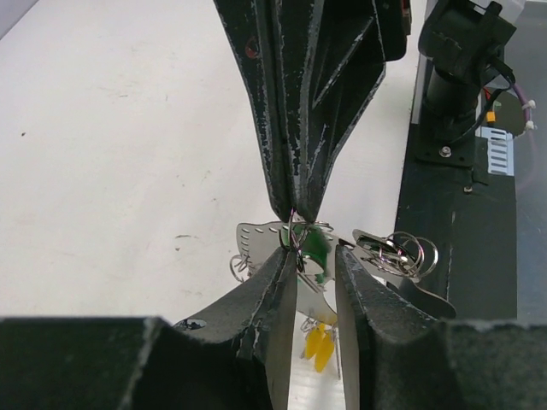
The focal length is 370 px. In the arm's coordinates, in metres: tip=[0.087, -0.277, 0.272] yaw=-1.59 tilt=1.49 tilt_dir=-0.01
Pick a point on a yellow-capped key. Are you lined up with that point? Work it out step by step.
Yellow-capped key: at (325, 352)
Spot straight below the gripper: (325, 374)
Offset right in the image ≈ 0.000 m
Offset up in the image ≈ 0.019 m
Image right, in the arm's axes = (cos(yaw), sin(yaw)) = (cos(-1.59), sin(-1.59)) = (-0.019, -1.000)
Image up, in the arm's axes = (-sin(yaw), cos(yaw)) = (1.000, -0.019)
Move = offset right × image right + offset up × image up = 0.000 × (-0.019, -1.000) + 0.019 × (1.000, -0.019) = (0.019, 0.000) m
New position = tip + move = (0.087, -0.277) + (0.019, 0.000) = (0.106, -0.277) m
Distance to move = √(0.019² + 0.000²) = 0.019 m
Lined up (within 0.02 m)? 0.019 < 0.02, so yes
